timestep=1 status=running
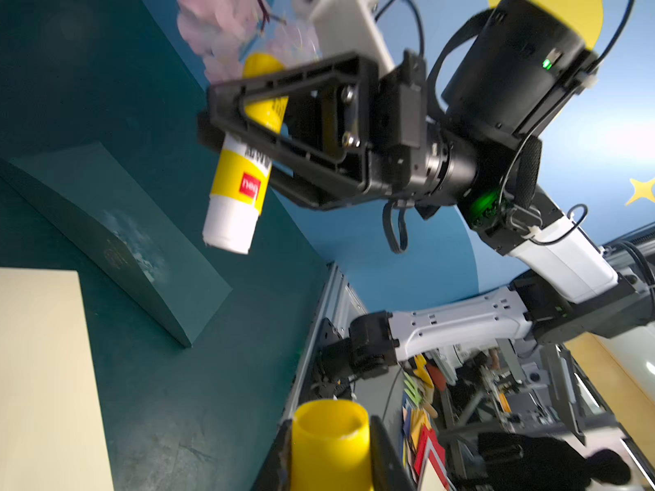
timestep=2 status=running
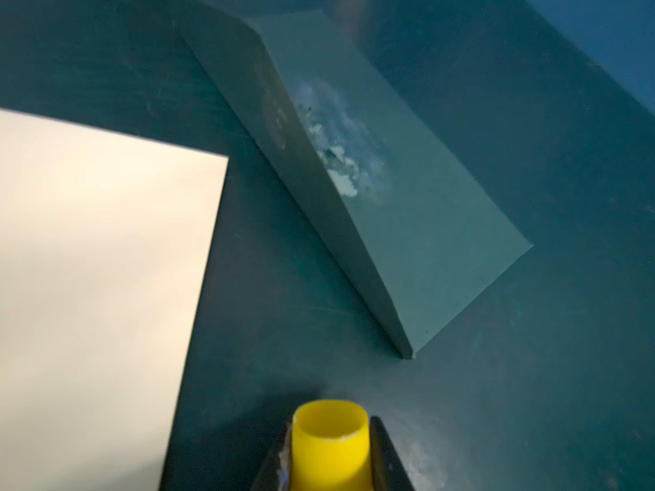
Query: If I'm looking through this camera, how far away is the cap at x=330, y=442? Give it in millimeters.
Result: About 68 millimetres
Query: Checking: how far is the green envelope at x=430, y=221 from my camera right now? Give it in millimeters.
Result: About 150 millimetres
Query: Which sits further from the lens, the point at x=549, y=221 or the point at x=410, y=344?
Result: The point at x=549, y=221
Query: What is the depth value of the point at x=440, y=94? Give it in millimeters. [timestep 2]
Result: About 204 millimetres
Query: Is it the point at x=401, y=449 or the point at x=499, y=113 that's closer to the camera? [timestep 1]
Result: The point at x=499, y=113
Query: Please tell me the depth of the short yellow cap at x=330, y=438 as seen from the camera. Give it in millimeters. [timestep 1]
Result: About 70 millimetres
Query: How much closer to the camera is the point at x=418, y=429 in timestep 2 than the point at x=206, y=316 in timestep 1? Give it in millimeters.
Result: 230 millimetres
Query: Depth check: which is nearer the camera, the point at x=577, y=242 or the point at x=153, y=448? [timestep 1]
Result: The point at x=153, y=448
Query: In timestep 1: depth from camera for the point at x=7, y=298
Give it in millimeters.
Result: About 201 millimetres
